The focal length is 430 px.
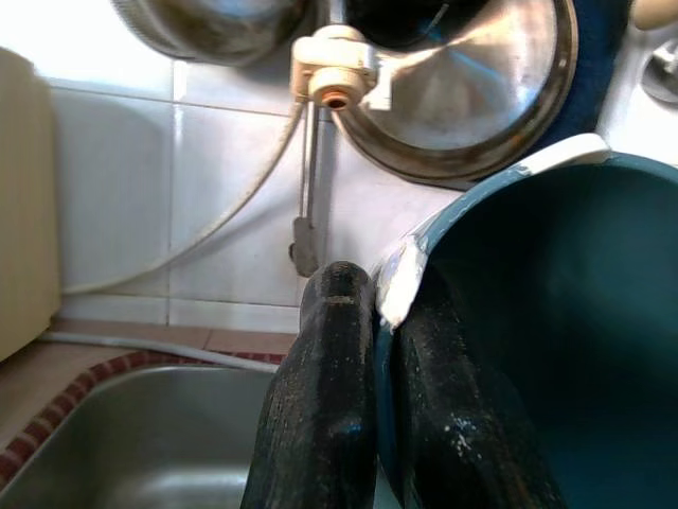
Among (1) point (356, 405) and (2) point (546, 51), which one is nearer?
(1) point (356, 405)

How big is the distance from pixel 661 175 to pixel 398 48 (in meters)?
0.426

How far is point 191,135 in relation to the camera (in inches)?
19.59

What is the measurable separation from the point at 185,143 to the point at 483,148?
0.341m

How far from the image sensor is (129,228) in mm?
508

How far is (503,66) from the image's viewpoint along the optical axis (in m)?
0.436

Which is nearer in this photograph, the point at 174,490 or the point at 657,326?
the point at 657,326

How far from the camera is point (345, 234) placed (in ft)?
1.785

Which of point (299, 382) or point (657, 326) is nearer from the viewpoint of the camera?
point (299, 382)

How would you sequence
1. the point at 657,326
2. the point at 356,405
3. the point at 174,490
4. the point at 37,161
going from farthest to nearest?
1. the point at 174,490
2. the point at 37,161
3. the point at 657,326
4. the point at 356,405

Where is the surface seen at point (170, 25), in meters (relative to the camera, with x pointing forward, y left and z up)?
(0.388, 0.155, 0.207)

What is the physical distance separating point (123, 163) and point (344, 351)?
0.513 m

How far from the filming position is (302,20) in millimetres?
436

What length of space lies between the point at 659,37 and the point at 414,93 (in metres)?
0.327

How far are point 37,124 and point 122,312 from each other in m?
0.230

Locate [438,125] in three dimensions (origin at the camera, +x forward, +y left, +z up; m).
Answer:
(0.461, -0.106, 0.137)

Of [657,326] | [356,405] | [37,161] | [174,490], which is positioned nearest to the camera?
[356,405]

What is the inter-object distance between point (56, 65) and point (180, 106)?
0.439ft

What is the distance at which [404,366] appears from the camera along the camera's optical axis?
6.5cm

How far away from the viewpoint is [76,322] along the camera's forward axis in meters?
0.507

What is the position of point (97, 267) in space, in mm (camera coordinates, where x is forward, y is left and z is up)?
(512, 291, -18)

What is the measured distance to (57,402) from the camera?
367 mm

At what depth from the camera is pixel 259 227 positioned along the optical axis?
1.729 ft
